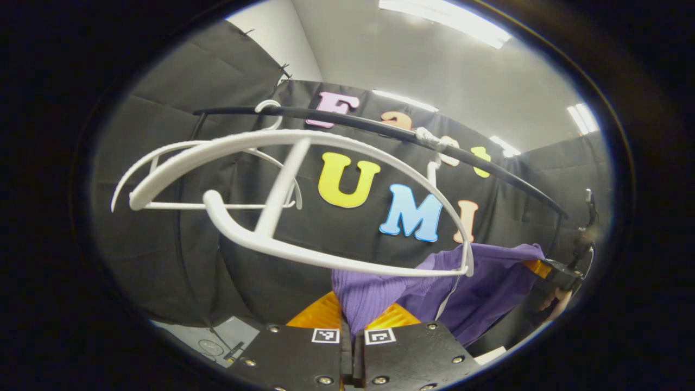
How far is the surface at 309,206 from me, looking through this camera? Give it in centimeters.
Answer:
90.2 cm
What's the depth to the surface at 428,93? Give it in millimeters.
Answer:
2524 mm
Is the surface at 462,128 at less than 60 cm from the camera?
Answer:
nope
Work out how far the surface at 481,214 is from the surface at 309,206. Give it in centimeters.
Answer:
118.8 cm
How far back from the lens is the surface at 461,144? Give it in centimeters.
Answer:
111.2 cm
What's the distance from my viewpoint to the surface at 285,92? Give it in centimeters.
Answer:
106.0 cm
